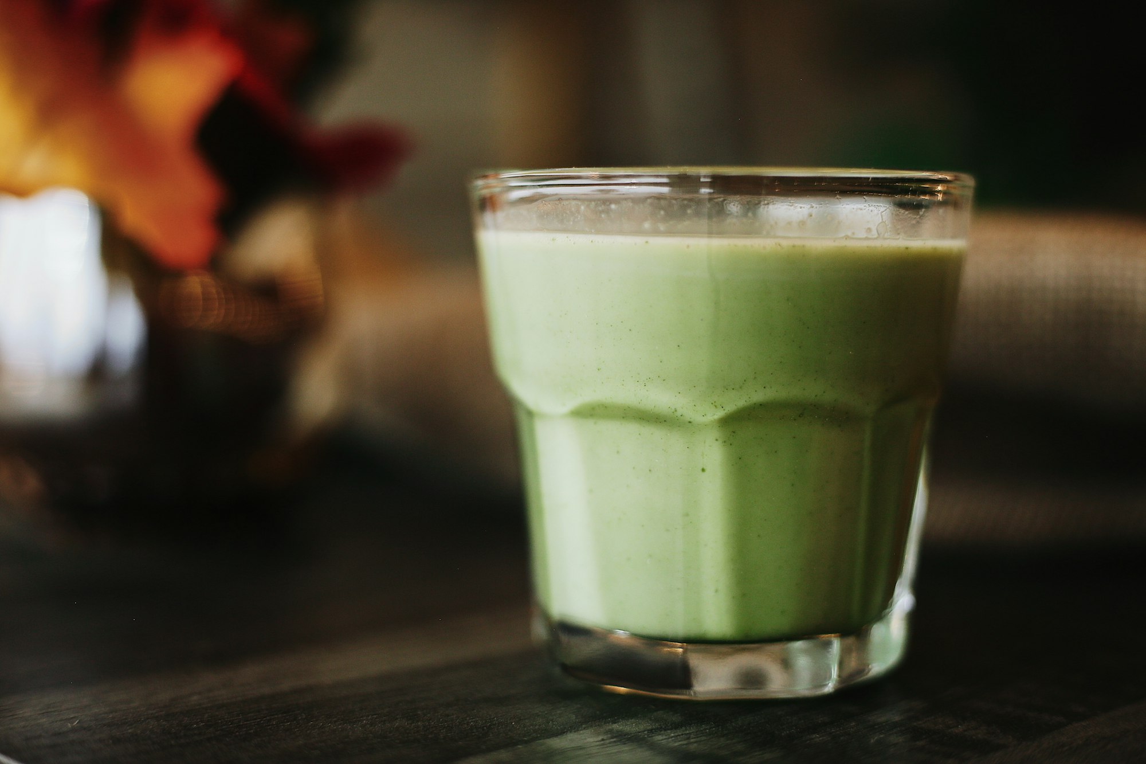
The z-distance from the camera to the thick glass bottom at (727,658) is 28 centimeters.
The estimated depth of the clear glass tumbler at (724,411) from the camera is 27 centimeters.
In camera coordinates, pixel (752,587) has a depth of 28 centimeters.
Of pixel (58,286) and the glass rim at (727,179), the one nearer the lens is the glass rim at (727,179).
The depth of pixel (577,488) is 29 centimeters.
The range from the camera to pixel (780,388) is 27 centimeters.
